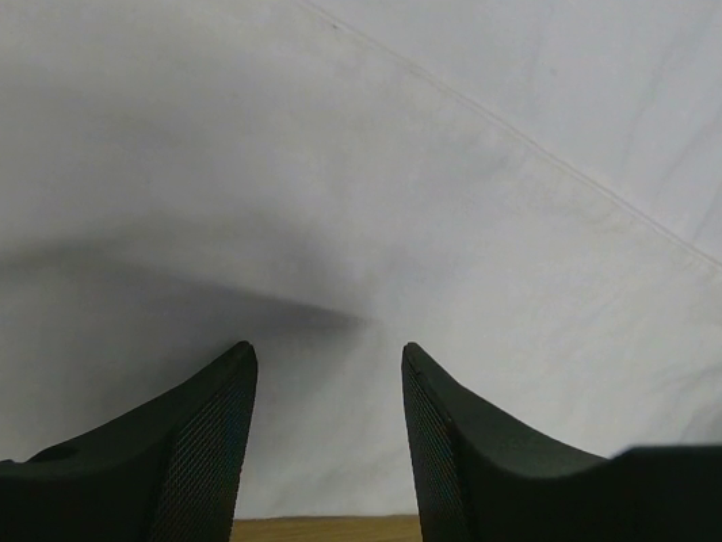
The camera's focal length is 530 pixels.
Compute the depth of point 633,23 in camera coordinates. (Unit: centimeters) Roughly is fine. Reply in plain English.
Point 633,23 appears at a camera distance of 19 cm.
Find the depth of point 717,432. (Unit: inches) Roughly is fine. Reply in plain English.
Relative to the camera, point 717,432 sits at a depth of 13 in.
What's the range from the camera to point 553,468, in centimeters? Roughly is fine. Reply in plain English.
From the viewpoint of this photo, point 553,468 is 7 cm away.
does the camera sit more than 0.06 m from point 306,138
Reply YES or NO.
YES
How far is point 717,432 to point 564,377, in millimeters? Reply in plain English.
Between point 717,432 and point 564,377, the distance is 167 mm.
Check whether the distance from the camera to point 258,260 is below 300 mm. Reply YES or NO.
YES
